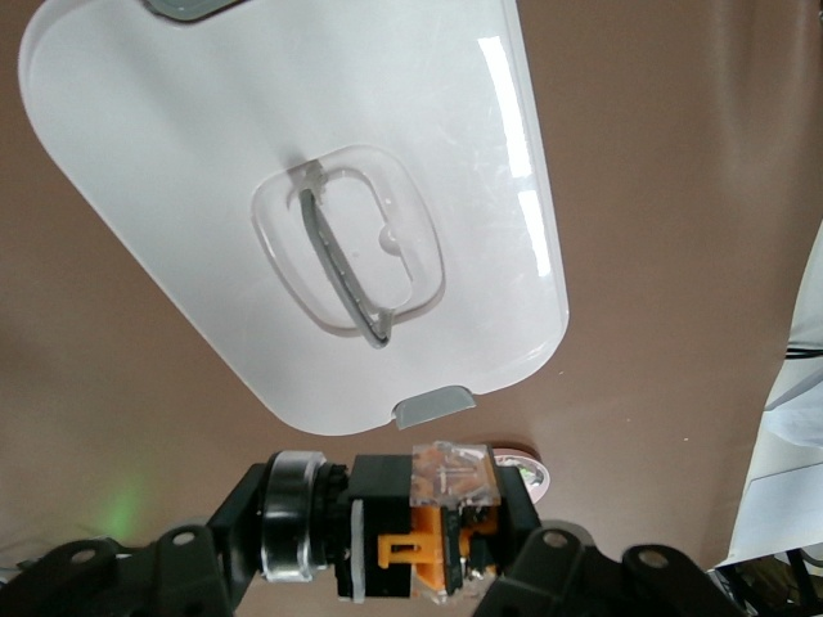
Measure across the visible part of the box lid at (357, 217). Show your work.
True size ≈ 25.5 cm
Edge pixels: (102, 217), (554, 217)
Size in pixels = 554 - 102 = 452 px
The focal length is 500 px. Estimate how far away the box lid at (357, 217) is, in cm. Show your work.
Depth = focal length * true size / size in pixels = 500 * 25.5 / 452 = 28.2 cm
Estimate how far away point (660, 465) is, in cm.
78.6
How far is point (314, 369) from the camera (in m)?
0.356
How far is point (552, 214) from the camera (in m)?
0.304
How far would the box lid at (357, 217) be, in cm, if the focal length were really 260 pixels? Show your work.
Depth = focal length * true size / size in pixels = 260 * 25.5 / 452 = 14.7 cm
